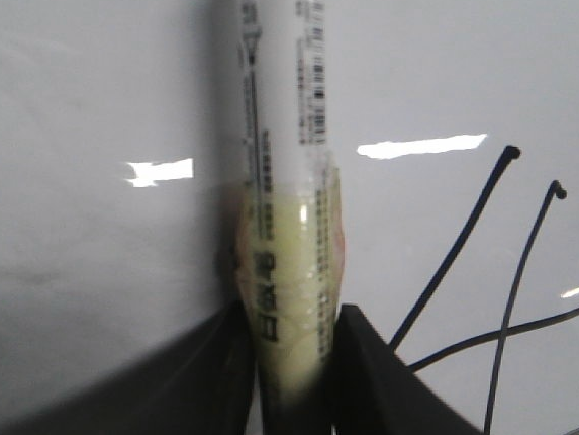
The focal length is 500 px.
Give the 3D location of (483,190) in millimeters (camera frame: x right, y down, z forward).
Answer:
(54, -7, 138)

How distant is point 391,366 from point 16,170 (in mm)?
73

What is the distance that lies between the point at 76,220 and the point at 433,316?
0.332ft

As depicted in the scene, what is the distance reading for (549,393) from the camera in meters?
0.188

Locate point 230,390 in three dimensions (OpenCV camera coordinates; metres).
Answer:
(-0.010, 0.030, 0.088)

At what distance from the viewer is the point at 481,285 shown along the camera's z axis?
0.151 m

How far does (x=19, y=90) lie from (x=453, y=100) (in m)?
0.094

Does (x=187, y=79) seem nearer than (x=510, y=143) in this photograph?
Yes

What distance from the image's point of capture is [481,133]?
130 millimetres

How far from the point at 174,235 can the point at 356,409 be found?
0.049 meters

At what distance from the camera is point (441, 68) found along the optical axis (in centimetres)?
11.7

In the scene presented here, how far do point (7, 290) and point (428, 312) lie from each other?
0.106 m

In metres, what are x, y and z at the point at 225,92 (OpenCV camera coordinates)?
(-0.012, -0.024, 0.097)

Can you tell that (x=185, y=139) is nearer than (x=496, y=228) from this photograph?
Yes

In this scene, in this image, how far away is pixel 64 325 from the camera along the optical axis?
10.0 centimetres

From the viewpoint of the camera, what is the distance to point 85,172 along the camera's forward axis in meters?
0.091

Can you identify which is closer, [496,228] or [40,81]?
[40,81]

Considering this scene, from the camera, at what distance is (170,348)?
0.367 ft

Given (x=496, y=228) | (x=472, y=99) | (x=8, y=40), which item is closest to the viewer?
(x=8, y=40)

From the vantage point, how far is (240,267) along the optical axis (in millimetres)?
101

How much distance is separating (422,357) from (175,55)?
111 millimetres

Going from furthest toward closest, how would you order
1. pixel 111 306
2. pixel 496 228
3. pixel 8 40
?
pixel 496 228
pixel 111 306
pixel 8 40

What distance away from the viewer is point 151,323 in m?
0.107
